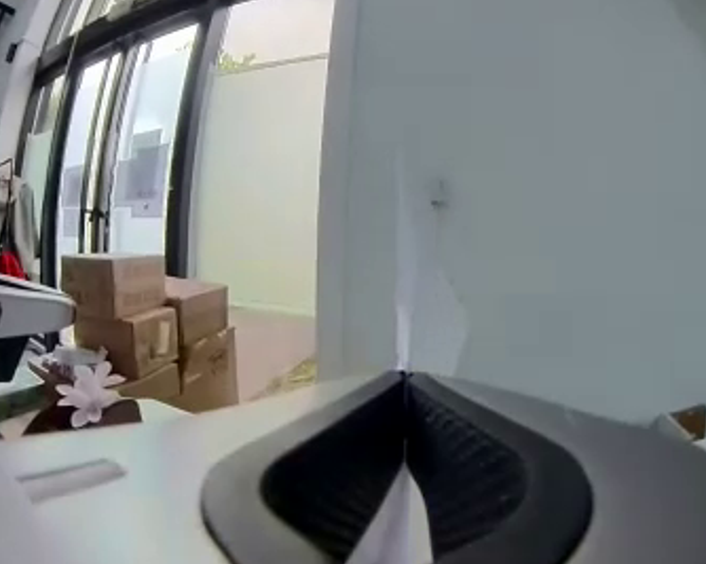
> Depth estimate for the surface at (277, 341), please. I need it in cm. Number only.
154.2
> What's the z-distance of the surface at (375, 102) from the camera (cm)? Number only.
94.3
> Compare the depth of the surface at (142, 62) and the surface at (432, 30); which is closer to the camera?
surface at (432, 30)
